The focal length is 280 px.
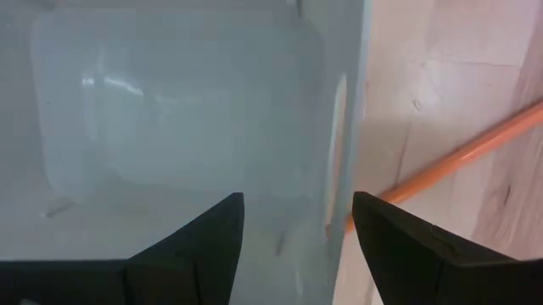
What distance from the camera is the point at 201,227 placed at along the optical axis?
0.07 m

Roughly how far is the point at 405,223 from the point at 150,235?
0.535 ft

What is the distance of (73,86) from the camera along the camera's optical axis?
171 mm

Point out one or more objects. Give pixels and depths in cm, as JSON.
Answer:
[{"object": "orange pencil", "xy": [462, 152], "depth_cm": 13.9}]

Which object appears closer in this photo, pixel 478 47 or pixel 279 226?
pixel 478 47

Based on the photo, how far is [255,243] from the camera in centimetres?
17.1

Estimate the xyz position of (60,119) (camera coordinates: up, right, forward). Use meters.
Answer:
(0.023, -0.138, 0.178)

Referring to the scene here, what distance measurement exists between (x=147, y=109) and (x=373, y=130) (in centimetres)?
13.2

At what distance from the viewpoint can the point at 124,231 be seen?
0.19 metres

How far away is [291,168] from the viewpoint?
0.517ft

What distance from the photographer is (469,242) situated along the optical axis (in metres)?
0.07

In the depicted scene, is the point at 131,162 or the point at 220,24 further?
the point at 131,162

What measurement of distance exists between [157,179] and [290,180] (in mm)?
85

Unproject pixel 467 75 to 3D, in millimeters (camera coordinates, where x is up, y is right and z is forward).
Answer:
(38, 95, 133)

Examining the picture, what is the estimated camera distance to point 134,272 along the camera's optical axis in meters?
0.04

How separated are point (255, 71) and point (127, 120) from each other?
8.6 cm

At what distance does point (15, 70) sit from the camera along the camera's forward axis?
6.93 inches
